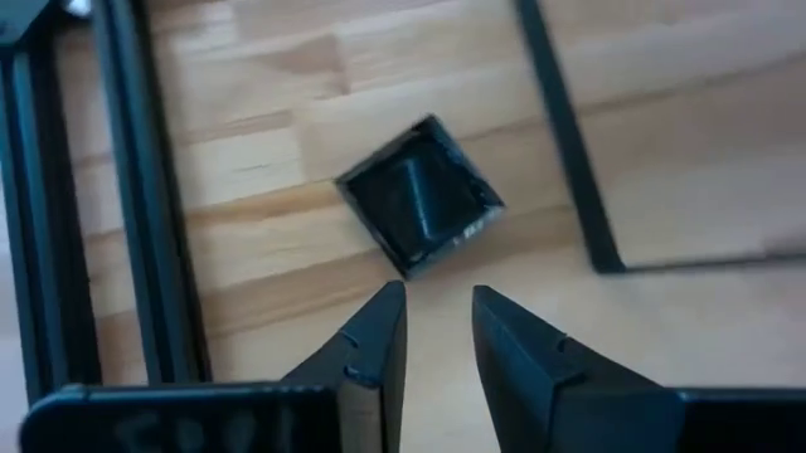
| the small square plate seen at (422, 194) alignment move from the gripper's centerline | left 2 mm, up 0 mm |
